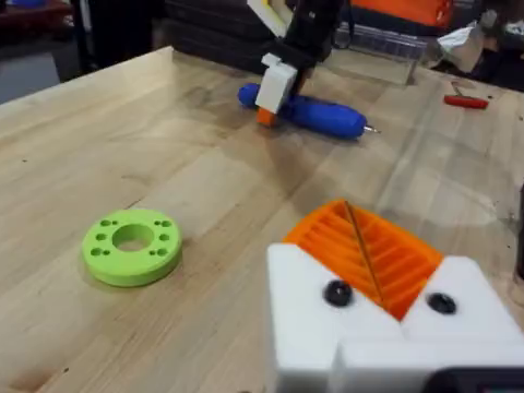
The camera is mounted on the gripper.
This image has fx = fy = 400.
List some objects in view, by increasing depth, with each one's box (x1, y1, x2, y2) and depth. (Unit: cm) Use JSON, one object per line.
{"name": "green plastic ring", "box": [82, 210, 182, 287], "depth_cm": 37.7}
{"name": "red screwdriver", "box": [443, 82, 489, 109], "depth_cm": 73.4}
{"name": "black plastic case", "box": [165, 0, 274, 74], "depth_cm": 75.8}

